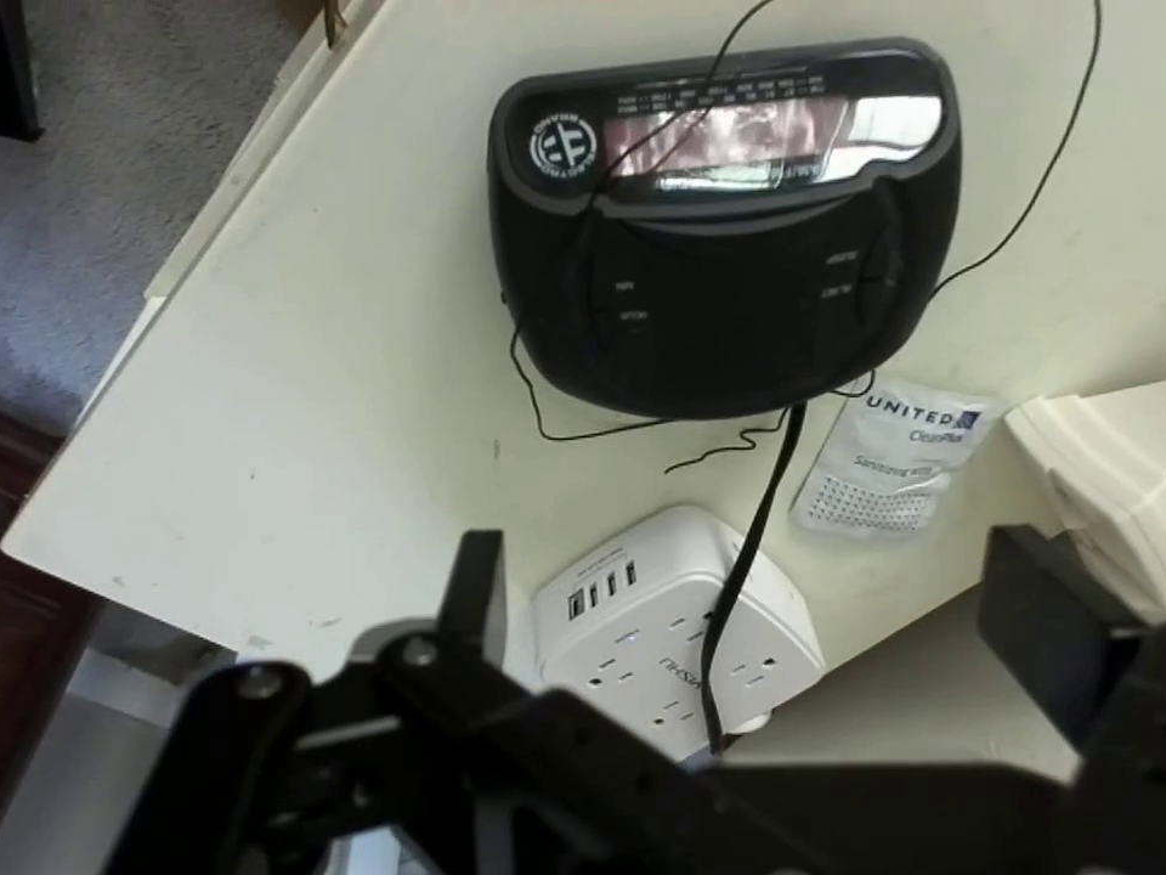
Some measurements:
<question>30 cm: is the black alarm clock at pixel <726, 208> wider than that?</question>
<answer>No.</answer>
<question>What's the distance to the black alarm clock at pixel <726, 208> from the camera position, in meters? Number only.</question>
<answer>0.247</answer>
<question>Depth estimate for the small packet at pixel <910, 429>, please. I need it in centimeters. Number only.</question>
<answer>36.4</answer>
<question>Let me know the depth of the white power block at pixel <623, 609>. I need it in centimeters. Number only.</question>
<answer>36.5</answer>
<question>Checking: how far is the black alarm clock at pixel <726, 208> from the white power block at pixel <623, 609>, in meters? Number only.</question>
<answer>0.179</answer>
